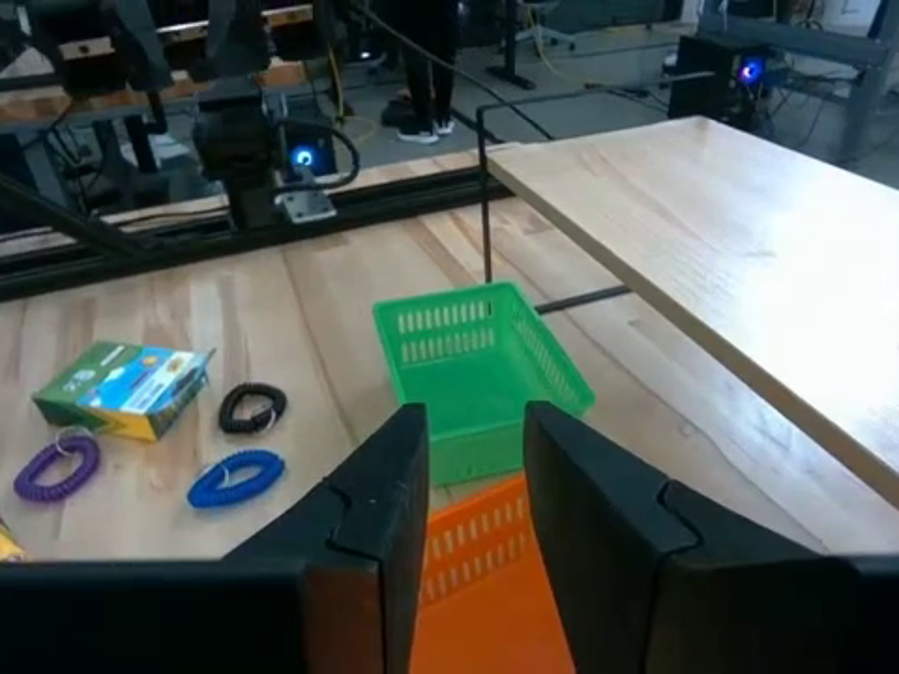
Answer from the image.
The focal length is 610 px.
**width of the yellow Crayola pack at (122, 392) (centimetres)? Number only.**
10.5

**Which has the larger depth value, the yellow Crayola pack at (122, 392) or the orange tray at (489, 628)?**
yellow Crayola pack

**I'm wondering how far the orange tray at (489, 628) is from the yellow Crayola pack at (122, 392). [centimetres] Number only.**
30.3

